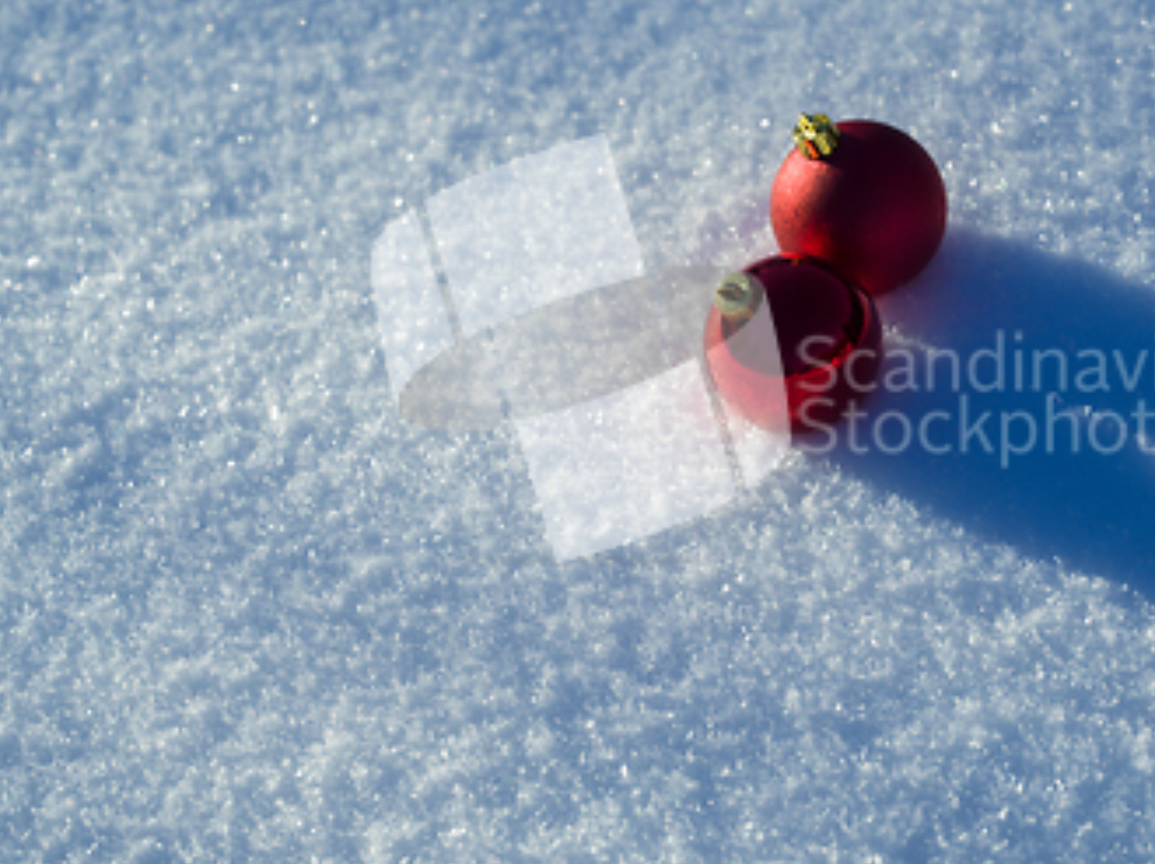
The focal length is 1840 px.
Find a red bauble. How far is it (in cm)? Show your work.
Pixel: (796, 344)
Edges: (715, 295), (869, 390)
Size in pixels = sqrt((869 - 715)^2 + (390 - 295)^2) = 181 px
Real size: about 6.0 cm
Depth = focal length * real size / size in pixels = 1840 * 6.0 / 181 = 61.0 cm
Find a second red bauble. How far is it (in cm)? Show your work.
Pixel: (859, 201)
Edges: (792, 152), (932, 253)
Size in pixels = sqrt((932 - 792)^2 + (253 - 152)^2) = 173 px
Real size: about 5.9 cm
Depth = focal length * real size / size in pixels = 1840 * 5.9 / 173 = 62.8 cm
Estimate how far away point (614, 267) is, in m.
0.691
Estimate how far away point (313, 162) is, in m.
0.732
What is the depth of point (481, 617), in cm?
63.9
